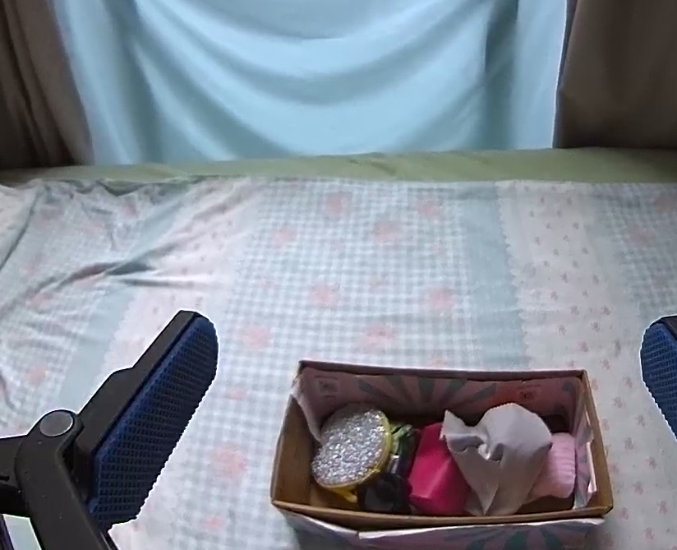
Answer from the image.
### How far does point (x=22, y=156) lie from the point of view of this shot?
The estimated depth of point (x=22, y=156) from the camera is 1184 mm.

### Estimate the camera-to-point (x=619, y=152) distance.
Relative to the camera, point (x=619, y=152) sits at a depth of 916 mm.

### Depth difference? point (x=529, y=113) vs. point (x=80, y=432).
Point (x=529, y=113) sits deeper in the scene than point (x=80, y=432), by 1034 mm.

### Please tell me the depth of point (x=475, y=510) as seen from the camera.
From where the picture was taken, point (x=475, y=510) is about 506 mm away.

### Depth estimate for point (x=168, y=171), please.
Point (x=168, y=171) sits 1047 mm from the camera.

